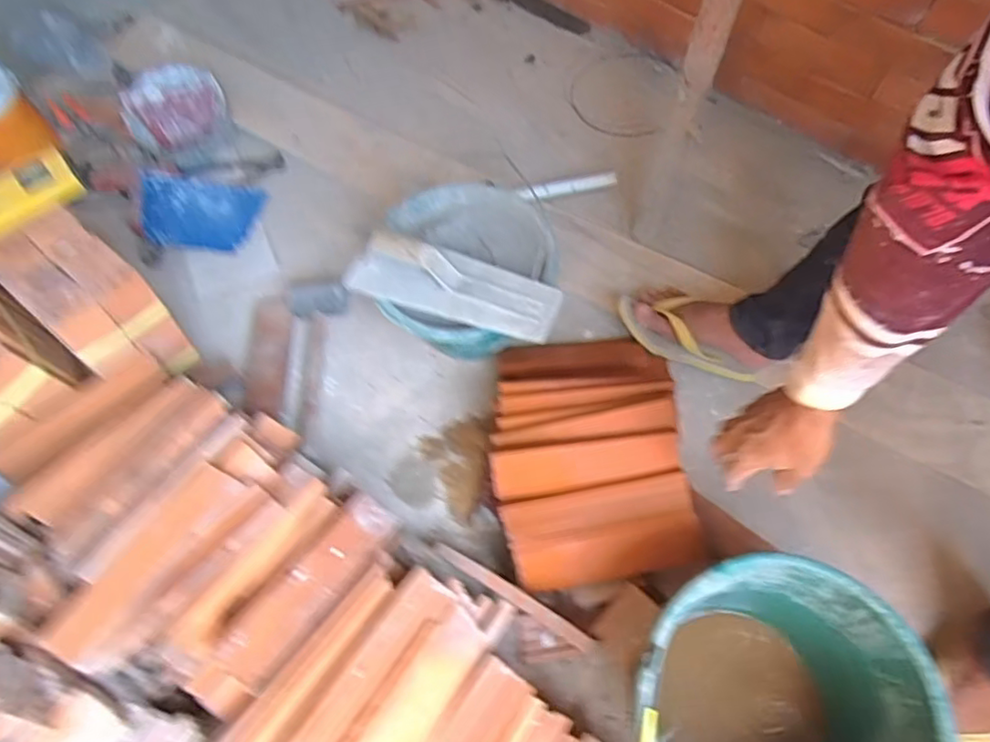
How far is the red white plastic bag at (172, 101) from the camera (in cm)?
118.8
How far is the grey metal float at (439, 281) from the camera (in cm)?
82.5
